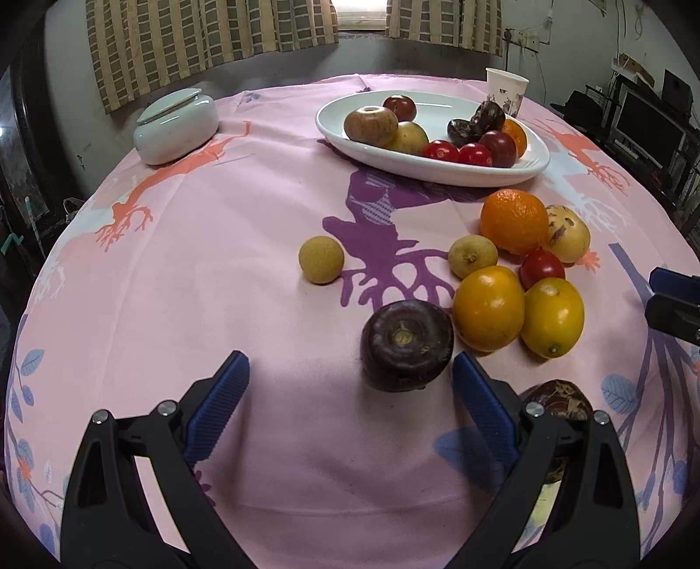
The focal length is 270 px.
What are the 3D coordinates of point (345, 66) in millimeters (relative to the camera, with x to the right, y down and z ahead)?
(-17, -775, 765)

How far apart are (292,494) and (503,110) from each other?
495 millimetres

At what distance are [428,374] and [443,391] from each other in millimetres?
20

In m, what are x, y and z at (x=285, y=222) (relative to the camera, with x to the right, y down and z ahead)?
(-0.045, -0.039, 0.184)

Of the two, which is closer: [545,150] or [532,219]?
[532,219]

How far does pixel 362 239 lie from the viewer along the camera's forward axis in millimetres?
170

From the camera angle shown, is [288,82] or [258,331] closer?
[258,331]

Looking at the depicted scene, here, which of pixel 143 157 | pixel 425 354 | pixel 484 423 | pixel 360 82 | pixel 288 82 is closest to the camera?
pixel 484 423

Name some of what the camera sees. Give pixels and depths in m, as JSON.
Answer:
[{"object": "pink tabletop", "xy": [219, 271], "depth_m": 0.160}, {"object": "cherry tomato", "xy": [543, 268], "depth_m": 0.127}, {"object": "small tan fruit", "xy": [321, 260], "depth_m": 0.143}, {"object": "white oval dish", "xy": [502, 174], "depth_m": 0.163}, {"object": "pale striped fruit", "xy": [567, 234], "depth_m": 0.136}, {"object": "dark purple fruit", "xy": [406, 346], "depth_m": 0.107}]

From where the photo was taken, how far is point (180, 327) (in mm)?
135

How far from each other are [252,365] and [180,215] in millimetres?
163

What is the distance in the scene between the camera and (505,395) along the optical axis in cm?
7.5

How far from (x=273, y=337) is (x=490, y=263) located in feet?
0.39

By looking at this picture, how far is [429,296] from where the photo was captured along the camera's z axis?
0.14 m

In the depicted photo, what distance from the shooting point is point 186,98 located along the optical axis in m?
0.25

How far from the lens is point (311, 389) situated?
4.54 inches

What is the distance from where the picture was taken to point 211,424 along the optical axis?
7.4cm

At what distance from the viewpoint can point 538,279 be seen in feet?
0.42
